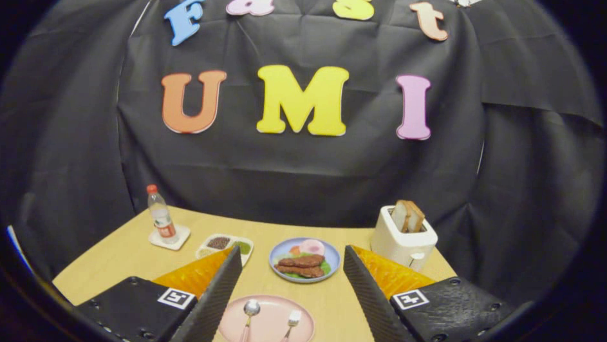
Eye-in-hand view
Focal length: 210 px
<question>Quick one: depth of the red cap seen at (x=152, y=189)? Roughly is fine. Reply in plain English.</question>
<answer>Somewhere near 47 centimeters.</answer>
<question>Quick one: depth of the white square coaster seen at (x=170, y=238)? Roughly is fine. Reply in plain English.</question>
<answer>Somewhere near 53 centimeters.</answer>
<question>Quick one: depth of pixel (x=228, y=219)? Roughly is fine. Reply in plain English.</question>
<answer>Somewhere near 75 centimeters.</answer>
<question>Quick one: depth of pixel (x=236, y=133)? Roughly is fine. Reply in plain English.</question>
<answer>Somewhere near 80 centimeters.</answer>
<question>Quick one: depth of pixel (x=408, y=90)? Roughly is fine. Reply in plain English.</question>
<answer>Somewhere near 72 centimeters.</answer>
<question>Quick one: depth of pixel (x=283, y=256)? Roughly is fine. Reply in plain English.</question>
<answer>Somewhere near 57 centimeters.</answer>
